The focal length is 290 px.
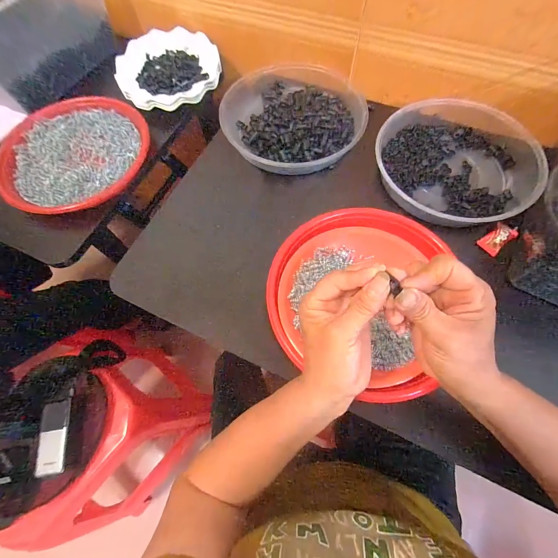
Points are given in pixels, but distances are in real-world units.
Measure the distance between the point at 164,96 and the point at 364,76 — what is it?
0.352 meters

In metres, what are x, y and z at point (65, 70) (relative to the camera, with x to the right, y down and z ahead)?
(-0.405, -0.396, 0.545)

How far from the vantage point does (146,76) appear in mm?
530

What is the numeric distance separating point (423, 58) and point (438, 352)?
0.475m

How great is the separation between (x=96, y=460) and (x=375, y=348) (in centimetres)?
58.8

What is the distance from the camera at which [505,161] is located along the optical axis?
443 millimetres

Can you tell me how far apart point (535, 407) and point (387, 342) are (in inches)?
5.19

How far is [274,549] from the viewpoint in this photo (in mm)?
225

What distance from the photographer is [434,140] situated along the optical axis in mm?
461

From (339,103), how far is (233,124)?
191mm

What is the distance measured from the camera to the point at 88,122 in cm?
51.0

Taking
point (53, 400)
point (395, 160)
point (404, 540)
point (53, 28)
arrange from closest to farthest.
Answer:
point (404, 540) → point (395, 160) → point (53, 28) → point (53, 400)

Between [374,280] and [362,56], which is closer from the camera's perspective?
[374,280]

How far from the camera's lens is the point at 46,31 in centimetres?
49.6

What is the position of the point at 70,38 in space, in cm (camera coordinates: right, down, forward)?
(-38.6, -44.6, 53.2)

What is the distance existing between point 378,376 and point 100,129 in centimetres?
59.3

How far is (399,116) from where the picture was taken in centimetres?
44.9

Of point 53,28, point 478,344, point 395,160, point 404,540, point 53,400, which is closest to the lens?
point 478,344

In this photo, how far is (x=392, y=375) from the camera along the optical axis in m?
0.313

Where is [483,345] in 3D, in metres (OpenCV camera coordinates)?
(0.148, 0.048, 0.208)

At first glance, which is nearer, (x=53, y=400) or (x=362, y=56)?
(x=362, y=56)

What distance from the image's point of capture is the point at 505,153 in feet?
1.451
